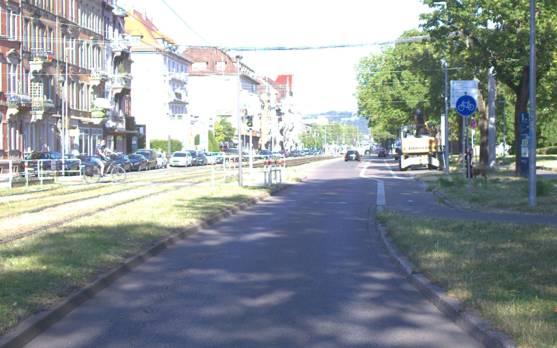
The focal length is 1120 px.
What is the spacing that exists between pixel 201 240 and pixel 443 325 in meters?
9.05

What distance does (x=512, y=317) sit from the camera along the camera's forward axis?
372 inches

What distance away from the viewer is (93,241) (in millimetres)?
15688

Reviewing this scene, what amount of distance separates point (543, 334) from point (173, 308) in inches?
155

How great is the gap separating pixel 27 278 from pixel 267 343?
128 inches

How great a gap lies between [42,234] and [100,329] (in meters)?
7.93

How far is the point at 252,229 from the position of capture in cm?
2134

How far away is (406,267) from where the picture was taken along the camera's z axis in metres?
15.1

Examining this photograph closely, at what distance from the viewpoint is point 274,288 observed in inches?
499

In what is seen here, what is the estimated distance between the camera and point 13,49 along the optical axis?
7558 centimetres

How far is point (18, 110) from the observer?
3001 inches

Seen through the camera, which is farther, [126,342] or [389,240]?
[389,240]

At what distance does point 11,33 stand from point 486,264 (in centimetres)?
6575

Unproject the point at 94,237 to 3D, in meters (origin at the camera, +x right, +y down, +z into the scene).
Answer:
(-2.69, 0.93, 16.41)

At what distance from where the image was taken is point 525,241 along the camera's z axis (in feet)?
53.1

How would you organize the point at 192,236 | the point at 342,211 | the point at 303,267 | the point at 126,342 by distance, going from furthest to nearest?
1. the point at 342,211
2. the point at 192,236
3. the point at 303,267
4. the point at 126,342

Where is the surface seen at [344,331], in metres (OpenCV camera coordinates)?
(0.58, 1.36, 9.81)

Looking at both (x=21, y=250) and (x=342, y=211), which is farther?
(x=342, y=211)

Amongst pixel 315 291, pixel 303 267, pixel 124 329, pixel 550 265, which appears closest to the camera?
pixel 124 329

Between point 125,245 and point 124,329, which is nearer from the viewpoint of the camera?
point 124,329

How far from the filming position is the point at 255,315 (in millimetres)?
10697

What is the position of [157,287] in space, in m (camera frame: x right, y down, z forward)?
(-1.37, 1.28, 12.71)

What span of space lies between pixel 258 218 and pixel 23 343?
626 inches
